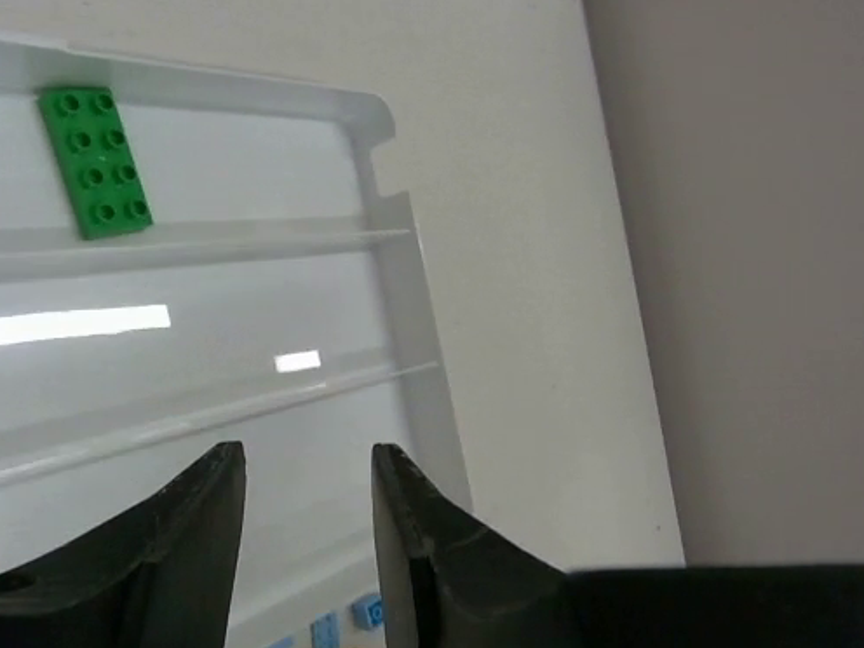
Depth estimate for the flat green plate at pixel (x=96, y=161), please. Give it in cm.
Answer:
29.7
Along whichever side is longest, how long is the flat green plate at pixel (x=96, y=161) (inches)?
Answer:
2.6
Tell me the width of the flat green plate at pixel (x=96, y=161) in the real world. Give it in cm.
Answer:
3.3
